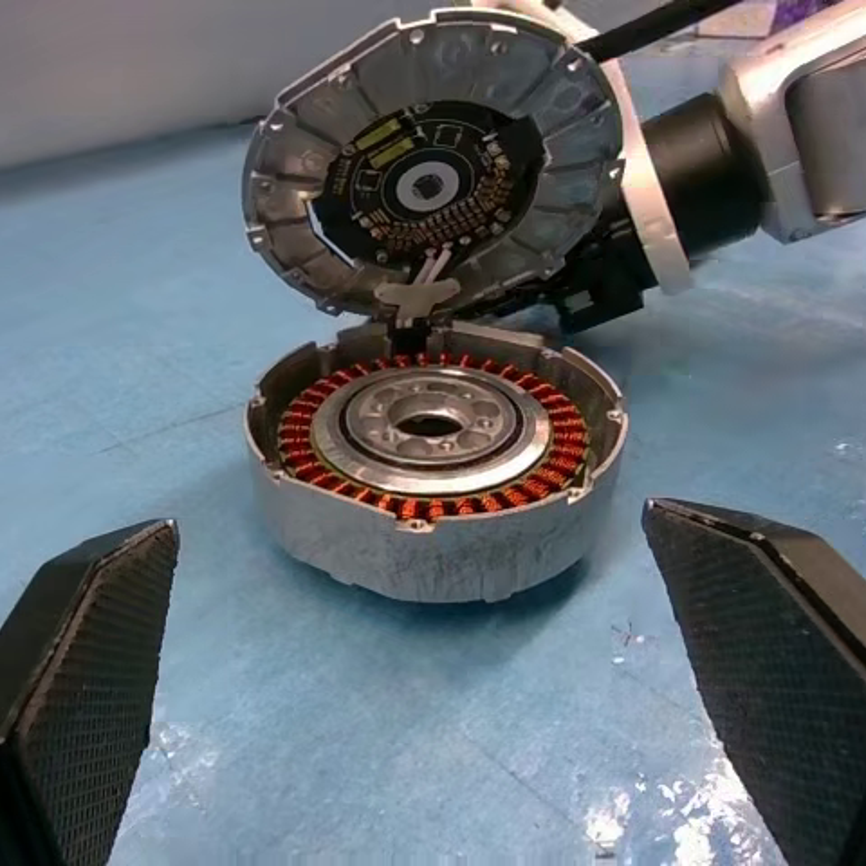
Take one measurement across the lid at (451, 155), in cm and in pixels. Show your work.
Actual span ≈ 9.4 cm
Edge pixels: (247, 234), (613, 94)
Span in the image = √((613 − 247)² + (234 − 94)²) = 392 px
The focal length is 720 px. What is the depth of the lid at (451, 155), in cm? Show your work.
Distance = focal length × actual span ÷ span in the image = 720 × 9.4 ÷ 392 = 17.3 cm
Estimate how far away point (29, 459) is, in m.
0.218
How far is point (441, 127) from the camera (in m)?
0.171
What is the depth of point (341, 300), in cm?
20.0
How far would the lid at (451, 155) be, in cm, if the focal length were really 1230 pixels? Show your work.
Distance = focal length × actual span ÷ span in the image = 1230 × 9.4 ÷ 392 = 29.5 cm
